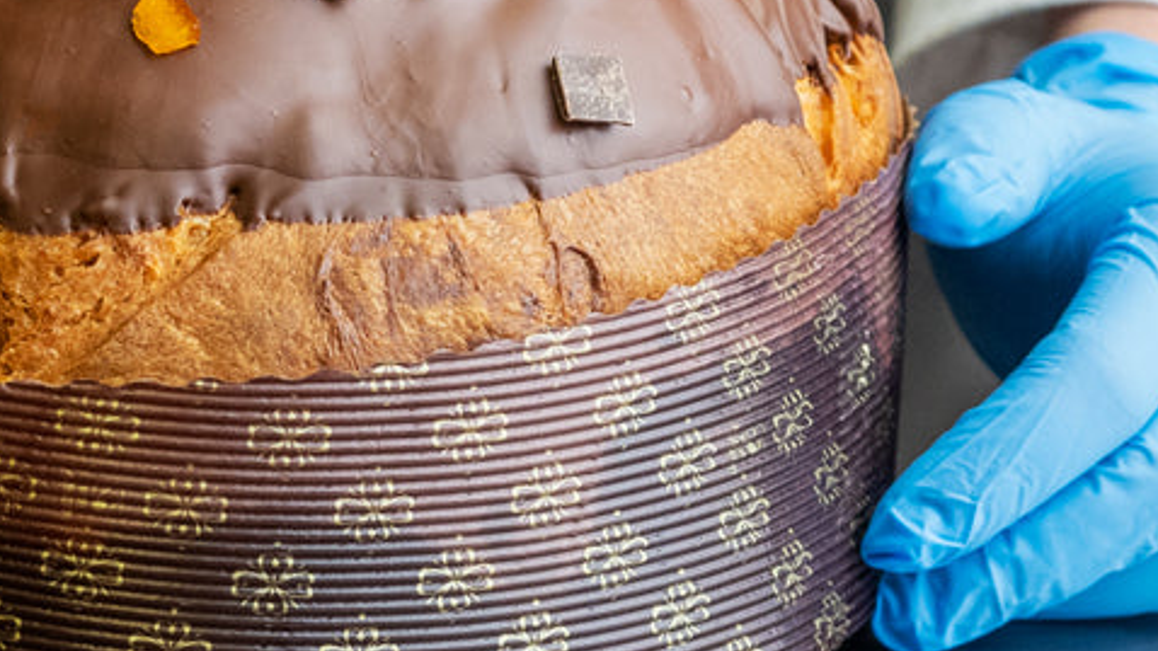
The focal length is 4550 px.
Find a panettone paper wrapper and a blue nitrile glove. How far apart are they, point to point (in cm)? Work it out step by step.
Panettone paper wrapper: pixel (192, 538), depth ≈ 66.6 cm
Blue nitrile glove: pixel (1125, 354), depth ≈ 74.0 cm
Offset in the image plane ≈ 15.5 cm
Depth offset = 74.0 − 66.6 = 7.4 cm
Total distance = √(offset in the image plane² + depth offset²) = √(15.5² + 7.4²) = 17.2 cm
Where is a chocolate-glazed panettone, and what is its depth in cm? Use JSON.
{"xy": [241, 158], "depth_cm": 66.6}
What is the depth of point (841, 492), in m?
0.72
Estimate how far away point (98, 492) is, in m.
0.66
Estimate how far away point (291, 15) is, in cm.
67.2
